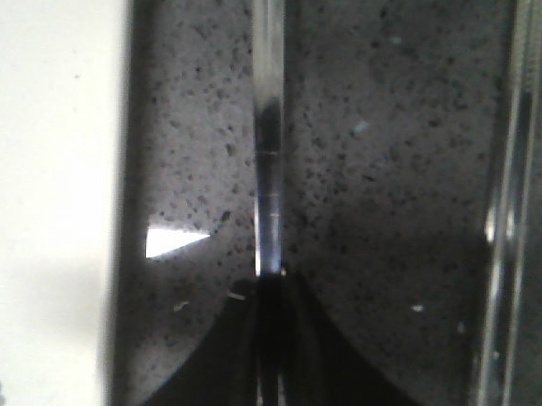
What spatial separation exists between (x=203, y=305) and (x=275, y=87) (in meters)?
0.066

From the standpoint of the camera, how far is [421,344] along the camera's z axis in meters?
0.135

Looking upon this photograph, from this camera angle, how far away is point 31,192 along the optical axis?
130mm

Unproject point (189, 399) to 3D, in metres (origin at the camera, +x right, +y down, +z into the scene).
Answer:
(-0.012, 0.028, 0.067)

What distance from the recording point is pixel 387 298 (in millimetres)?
133

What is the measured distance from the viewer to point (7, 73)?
126 mm

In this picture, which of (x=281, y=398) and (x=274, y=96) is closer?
(x=281, y=398)

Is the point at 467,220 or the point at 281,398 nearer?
the point at 281,398

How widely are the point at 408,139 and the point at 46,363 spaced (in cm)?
12.2

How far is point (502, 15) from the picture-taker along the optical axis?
0.122m

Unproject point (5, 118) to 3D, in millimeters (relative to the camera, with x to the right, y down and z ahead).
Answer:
(-74, -24, 127)

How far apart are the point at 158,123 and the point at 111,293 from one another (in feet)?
0.167

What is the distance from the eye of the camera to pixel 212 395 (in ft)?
0.224

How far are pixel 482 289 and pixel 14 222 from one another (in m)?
0.133

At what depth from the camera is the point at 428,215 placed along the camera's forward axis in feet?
0.426

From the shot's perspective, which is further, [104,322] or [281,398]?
[104,322]

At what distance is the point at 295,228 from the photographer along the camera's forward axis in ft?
0.431

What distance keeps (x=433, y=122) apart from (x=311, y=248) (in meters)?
0.048

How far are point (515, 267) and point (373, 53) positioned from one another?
7.1 cm

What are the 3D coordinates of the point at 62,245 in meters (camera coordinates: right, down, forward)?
(-0.060, 0.012, 0.132)

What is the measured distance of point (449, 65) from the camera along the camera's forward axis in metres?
0.124
